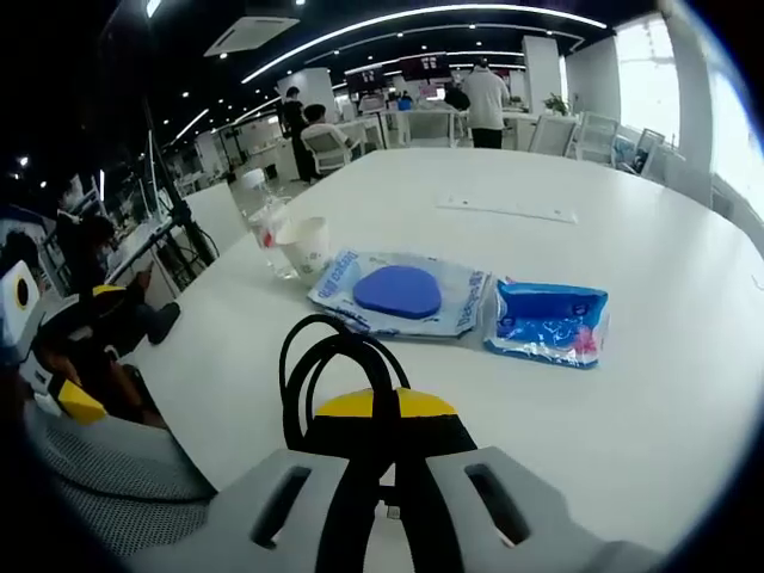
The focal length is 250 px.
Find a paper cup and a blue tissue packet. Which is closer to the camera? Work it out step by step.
Paper cup: at (303, 239), depth: about 30.8 cm
Blue tissue packet: at (547, 322), depth: about 22.7 cm
Comparison: 22.7 < 30.8
Answer: blue tissue packet
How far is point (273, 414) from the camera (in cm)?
21.3
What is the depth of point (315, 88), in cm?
446.3
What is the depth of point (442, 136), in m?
1.91
